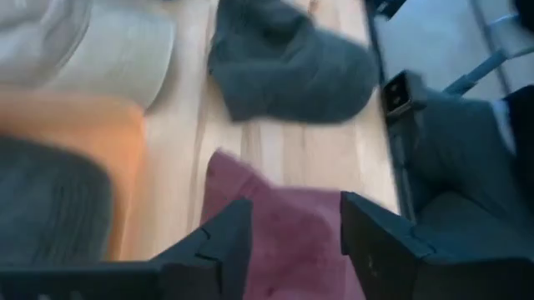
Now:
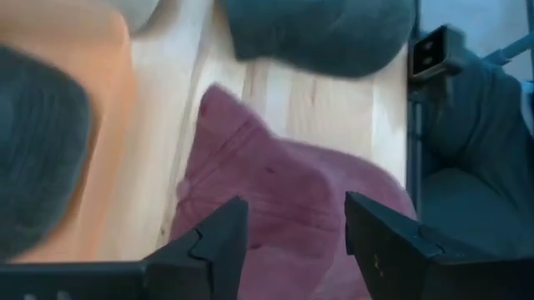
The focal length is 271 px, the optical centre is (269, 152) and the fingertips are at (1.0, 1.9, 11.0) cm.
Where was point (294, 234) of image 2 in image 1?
[303, 273]
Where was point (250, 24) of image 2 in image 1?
[242, 93]
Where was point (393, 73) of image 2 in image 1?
[370, 113]
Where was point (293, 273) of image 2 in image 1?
out of view
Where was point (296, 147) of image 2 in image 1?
[295, 193]
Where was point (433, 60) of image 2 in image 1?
[401, 99]
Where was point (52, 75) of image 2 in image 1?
[77, 162]
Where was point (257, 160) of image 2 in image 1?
[262, 210]
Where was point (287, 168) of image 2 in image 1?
[288, 213]
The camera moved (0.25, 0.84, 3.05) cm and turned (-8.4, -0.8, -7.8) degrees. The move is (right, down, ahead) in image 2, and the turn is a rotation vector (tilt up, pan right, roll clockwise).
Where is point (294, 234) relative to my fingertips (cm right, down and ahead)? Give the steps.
Match in image 1: (303, 273)
Lens distortion: small
Without the rotation = (303, 273) rotated by (8.4, 0.8, 7.8) degrees = (292, 232)
Parallax in x = 292 - 294 = -2 px, too small to triangulate
Depth: about 18.6 cm
Right of the camera = (x - centre x) * depth / focal length = (294 - 269) * 18.6 / 271 = 1.7 cm
Down from the camera = (y - centre y) * depth / focal length = (234 - 152) * 18.6 / 271 = 5.6 cm
From the fingertips = (right, down, depth) - fingertips = (1.7, 5.6, 18.6) - (1.0, 1.9, 11.0) = (0.7, 3.7, 7.6) cm
If I closed now, would that point be between the fingertips? no
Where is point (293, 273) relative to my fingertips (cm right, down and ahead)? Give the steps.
Match in image 1: out of view, so can't triangulate
Depth: about 18.0 cm
Right of the camera = (x - centre x) * depth / focal length = (293 - 269) * 18.0 / 271 = 1.6 cm
Down from the camera = (y - centre y) * depth / focal length = (273 - 152) * 18.0 / 271 = 8.0 cm
From the fingertips = (right, down, depth) - fingertips = (1.6, 8.0, 18.0) - (1.0, 1.9, 11.0) = (0.6, 6.1, 7.0) cm
If I closed now, would that point be between the fingertips? no
